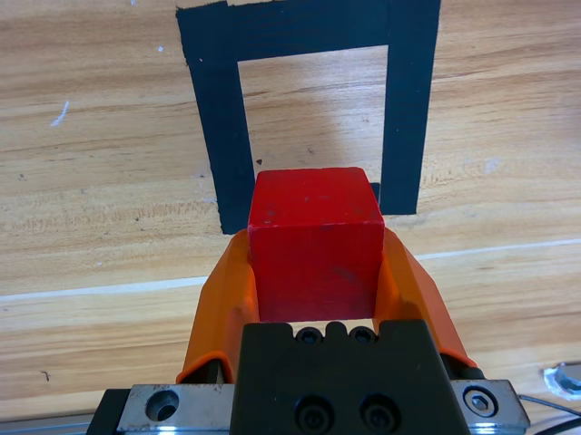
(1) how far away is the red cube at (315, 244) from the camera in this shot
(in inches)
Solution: 4.2
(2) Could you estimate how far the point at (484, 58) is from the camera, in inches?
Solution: 5.9
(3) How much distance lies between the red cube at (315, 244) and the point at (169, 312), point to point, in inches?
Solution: 5.6
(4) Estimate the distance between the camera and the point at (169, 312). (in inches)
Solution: 8.4
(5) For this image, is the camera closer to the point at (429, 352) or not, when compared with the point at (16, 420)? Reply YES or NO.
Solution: YES
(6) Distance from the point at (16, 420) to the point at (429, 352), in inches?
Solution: 12.6
